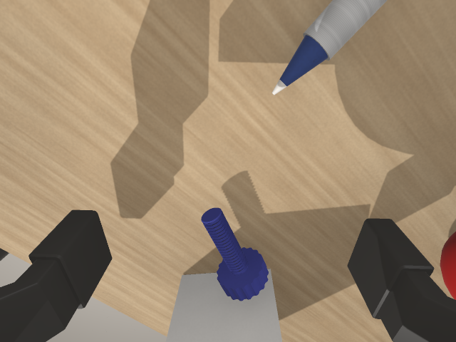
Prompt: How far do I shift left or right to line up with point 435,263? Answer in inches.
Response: Roughly 3.4 in to the right for point 435,263.

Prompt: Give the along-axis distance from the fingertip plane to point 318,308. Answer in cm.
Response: About 0.9 cm along the axis.

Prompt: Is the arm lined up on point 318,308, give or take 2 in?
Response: no

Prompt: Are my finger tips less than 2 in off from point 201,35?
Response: no

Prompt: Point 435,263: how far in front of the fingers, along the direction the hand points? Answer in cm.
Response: Roughly 1.0 cm.

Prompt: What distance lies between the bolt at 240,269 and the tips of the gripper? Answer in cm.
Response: I'd put it at 1.4 cm.

